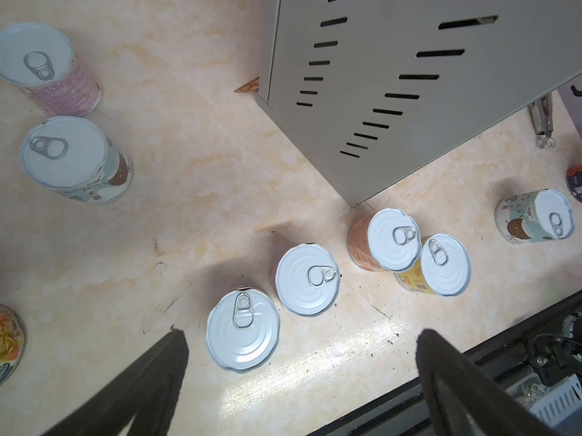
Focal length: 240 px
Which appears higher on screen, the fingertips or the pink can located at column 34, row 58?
In the image, the pink can located at column 34, row 58 appears higher than the fingertips.
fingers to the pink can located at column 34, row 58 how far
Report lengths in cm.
About 38.3 cm straight-line.
